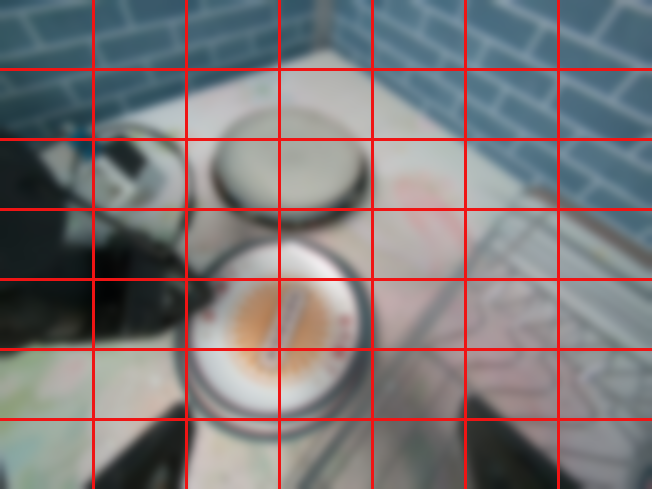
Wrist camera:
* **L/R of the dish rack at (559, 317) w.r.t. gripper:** right
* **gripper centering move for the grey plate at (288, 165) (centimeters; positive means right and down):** (-4.4, -1.7)
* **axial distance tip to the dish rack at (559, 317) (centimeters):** 21.4
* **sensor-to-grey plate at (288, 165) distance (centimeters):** 40.1
